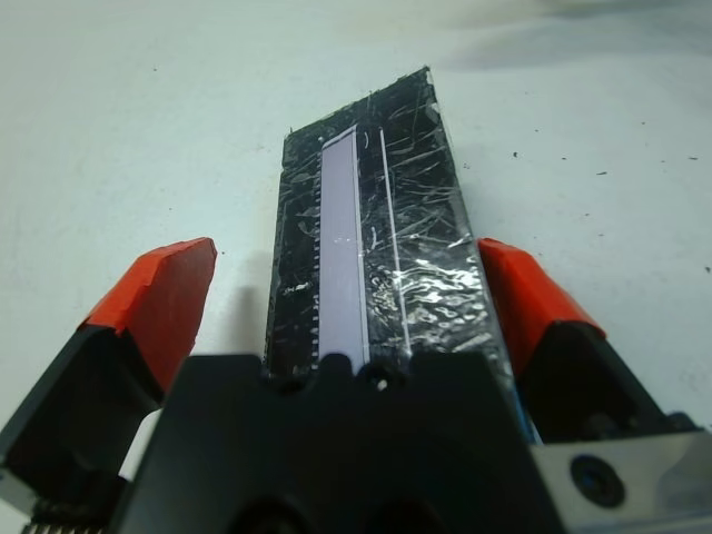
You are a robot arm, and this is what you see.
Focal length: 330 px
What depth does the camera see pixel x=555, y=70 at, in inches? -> 5.6 in.
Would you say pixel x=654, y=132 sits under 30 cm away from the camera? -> yes
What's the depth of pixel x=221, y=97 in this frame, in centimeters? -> 17.5 cm from the camera.
